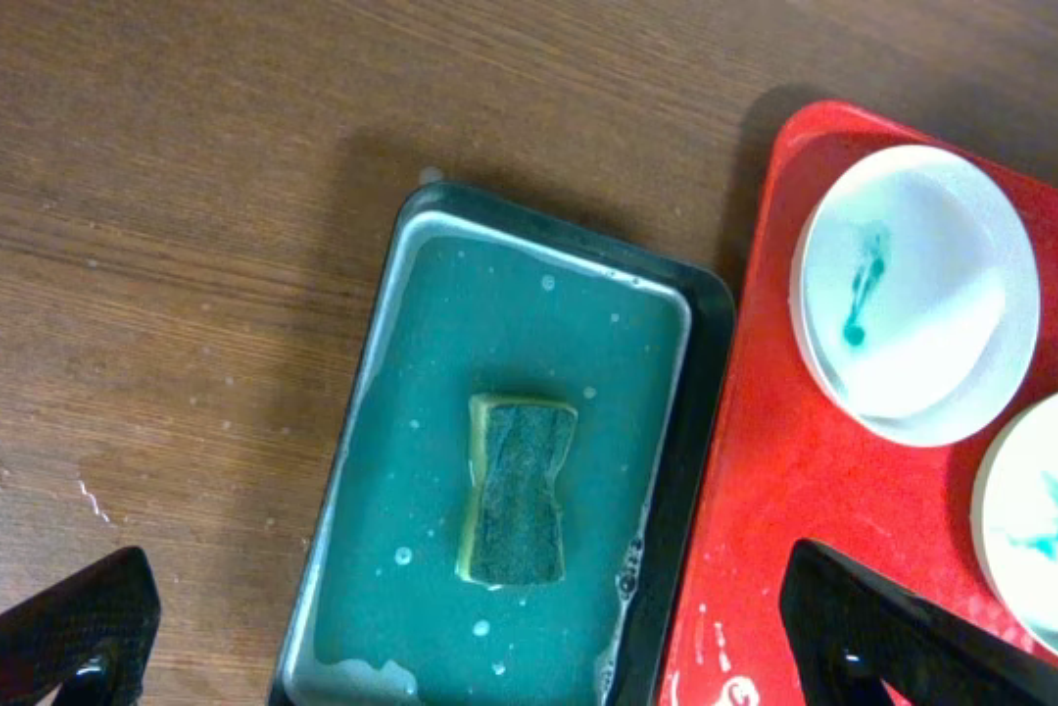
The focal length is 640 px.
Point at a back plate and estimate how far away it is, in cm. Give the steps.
Location: (913, 287)
Endpoints: (915, 146), (915, 446)
Apparent size = 446 - 146 = 300 px
Actual size ≈ 19.0 cm
Distance = focal length · actual size / apparent size = 640 · 19.0 / 300 = 40.5 cm
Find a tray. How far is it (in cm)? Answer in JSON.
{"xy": [747, 548], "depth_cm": 38.2}
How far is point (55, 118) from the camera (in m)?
0.299
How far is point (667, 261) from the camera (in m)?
0.347
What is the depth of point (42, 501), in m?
0.293
